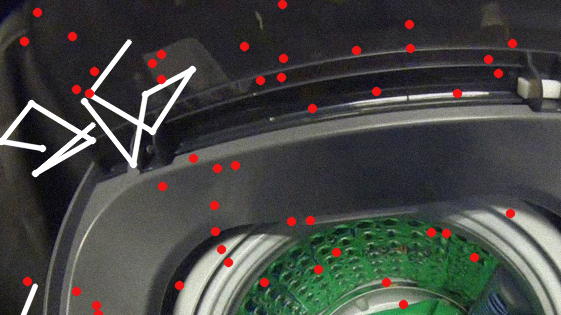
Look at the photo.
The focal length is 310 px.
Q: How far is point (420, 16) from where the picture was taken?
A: Approx. 13.2 cm
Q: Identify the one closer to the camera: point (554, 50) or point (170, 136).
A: Point (554, 50)
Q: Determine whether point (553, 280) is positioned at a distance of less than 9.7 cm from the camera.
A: No
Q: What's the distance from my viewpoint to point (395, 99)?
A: Approx. 16.1 cm
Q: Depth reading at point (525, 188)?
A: Approx. 14.0 cm
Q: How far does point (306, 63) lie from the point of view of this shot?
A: Approx. 16.3 cm
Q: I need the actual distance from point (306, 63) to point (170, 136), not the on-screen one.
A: Approx. 9.8 cm
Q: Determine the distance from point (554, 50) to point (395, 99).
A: Approx. 9.8 cm
